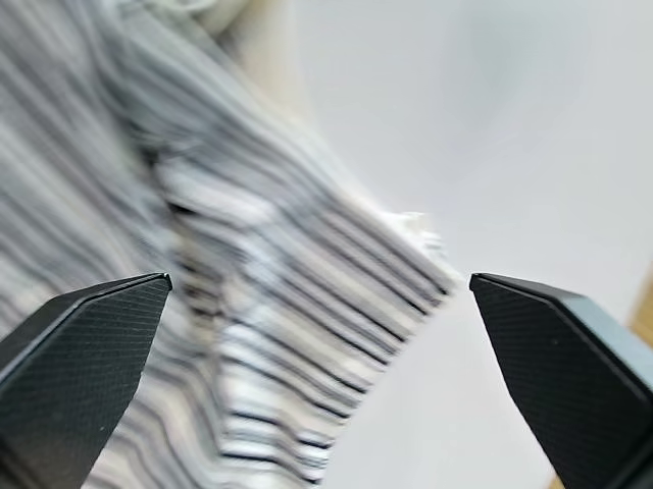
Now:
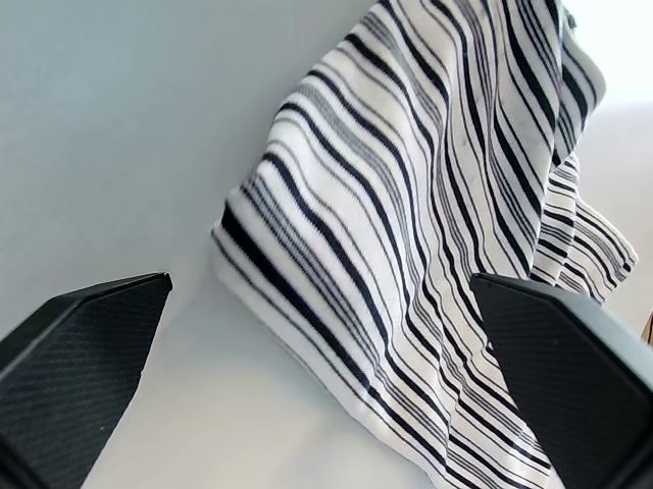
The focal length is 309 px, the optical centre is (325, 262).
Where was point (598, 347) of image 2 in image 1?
on the gripper
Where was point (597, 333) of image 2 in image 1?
on the gripper
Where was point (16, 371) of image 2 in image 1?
on the gripper
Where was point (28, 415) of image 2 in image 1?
on the gripper
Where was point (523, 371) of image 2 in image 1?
on the gripper
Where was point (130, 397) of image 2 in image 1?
on the gripper
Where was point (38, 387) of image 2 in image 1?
on the gripper
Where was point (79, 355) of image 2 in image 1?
on the gripper
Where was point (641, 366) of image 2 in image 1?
on the gripper
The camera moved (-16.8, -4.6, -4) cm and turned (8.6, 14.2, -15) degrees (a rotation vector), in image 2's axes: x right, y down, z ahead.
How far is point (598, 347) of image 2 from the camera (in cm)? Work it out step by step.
Same point in image 1: it moves with the camera, so can't triangulate
Estimated depth ≈ 5.2 cm
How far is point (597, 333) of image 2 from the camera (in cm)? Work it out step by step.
Same point in image 1: it moves with the camera, so can't triangulate
Estimated depth ≈ 5.3 cm
